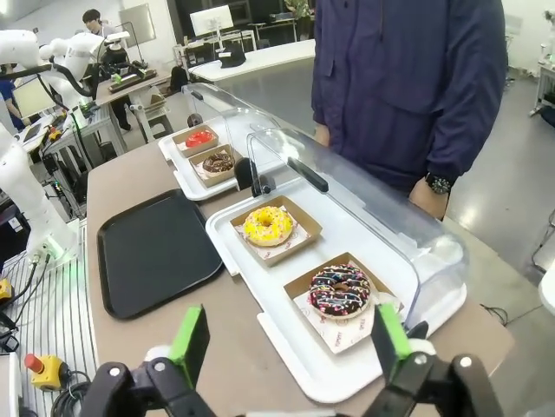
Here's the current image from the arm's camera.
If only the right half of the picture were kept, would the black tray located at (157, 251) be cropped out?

Yes

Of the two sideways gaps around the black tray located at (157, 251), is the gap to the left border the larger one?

No

